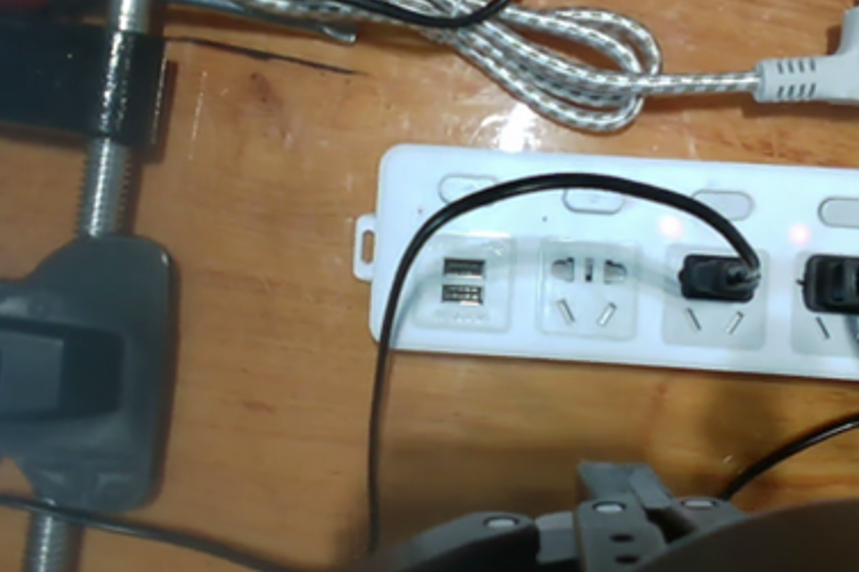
Query: Which side of the frame, left or right, is free of the socket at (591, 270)?
Result: left
Query: To push the black plug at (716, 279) out of the shot without it ever being centred, should the camera turn left or right?
Result: left
